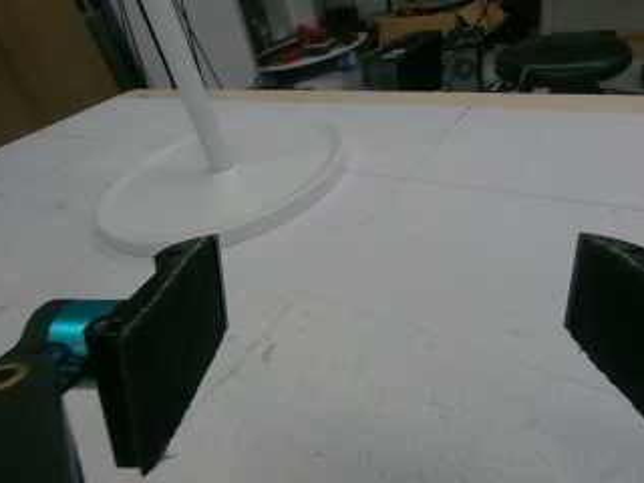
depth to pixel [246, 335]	22 centimeters
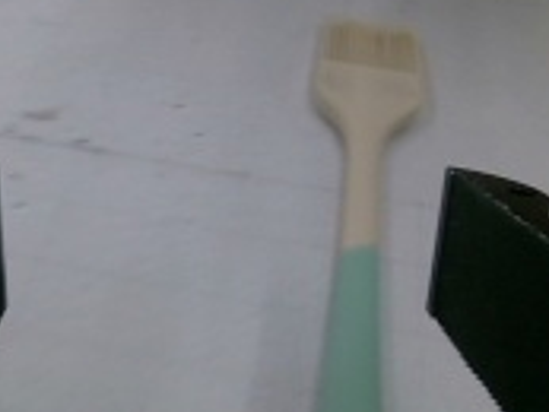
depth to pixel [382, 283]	18 centimeters
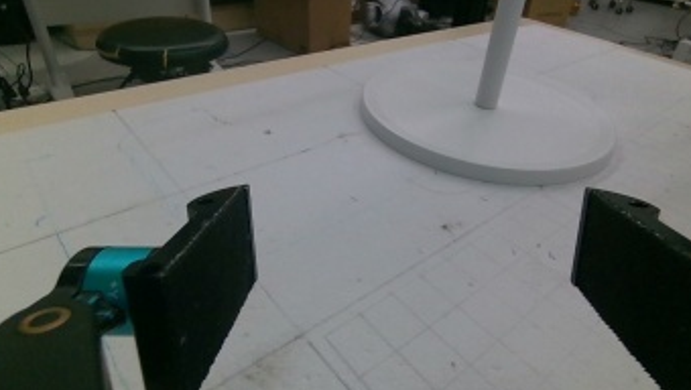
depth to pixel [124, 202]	26 centimeters
